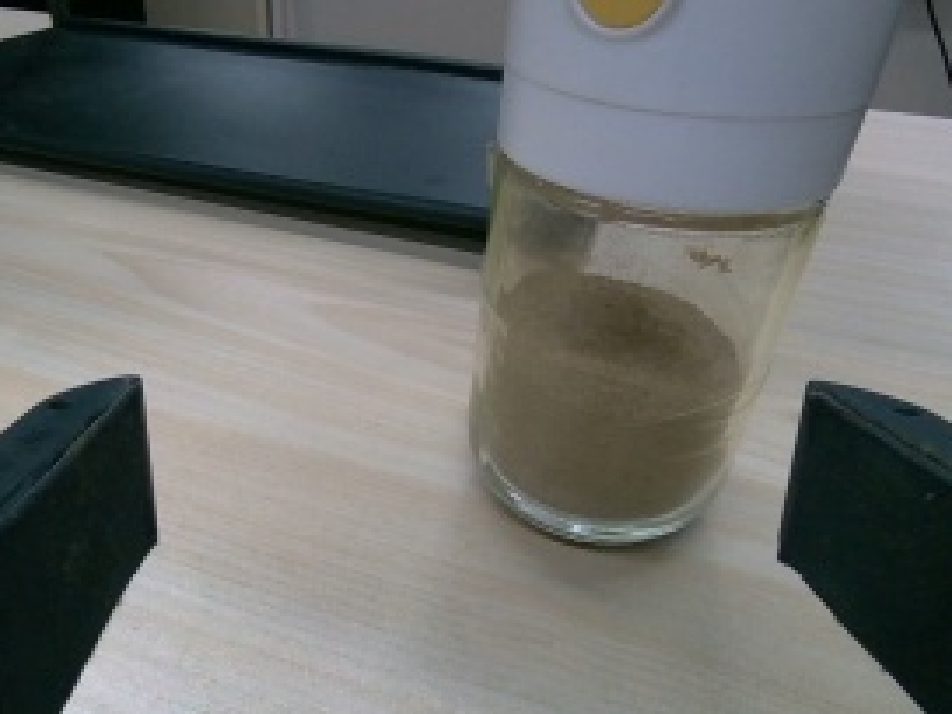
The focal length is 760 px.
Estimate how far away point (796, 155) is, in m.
0.112
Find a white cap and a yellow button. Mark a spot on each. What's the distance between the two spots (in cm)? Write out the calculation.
White cap: pixel (698, 54), depth ≈ 10.4 cm
Yellow button: pixel (624, 1), depth ≈ 10.4 cm
Difference in the image plane ≈ 1.2 cm
Depth difference = 10.4 - 10.4 = 0.0 cm
Straight-line distance = sqrt(difference in the image plane^2 + depth difference^2) = sqrt(1.2^2 + 0.0^2) = 1.2 cm
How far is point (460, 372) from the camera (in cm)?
22.2
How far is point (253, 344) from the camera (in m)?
0.230
